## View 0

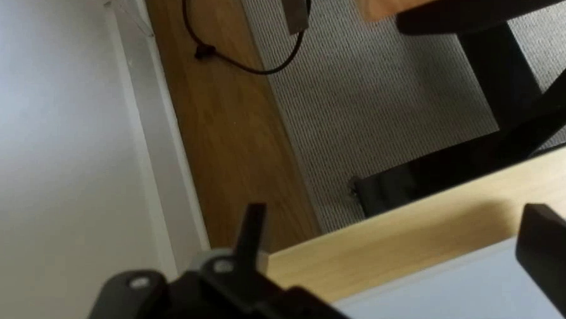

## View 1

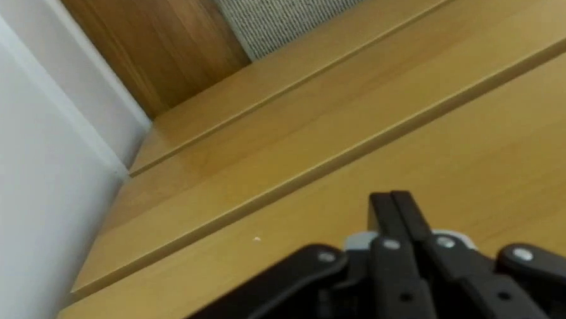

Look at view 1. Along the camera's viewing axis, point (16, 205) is 56.8 centimetres out.
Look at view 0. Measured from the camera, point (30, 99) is 58.3 centimetres away.
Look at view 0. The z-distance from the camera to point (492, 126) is 89.3 centimetres.
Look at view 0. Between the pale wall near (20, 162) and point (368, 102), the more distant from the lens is point (368, 102).
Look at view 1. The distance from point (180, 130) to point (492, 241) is 55.1 centimetres.
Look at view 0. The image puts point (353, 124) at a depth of 94.5 centimetres.
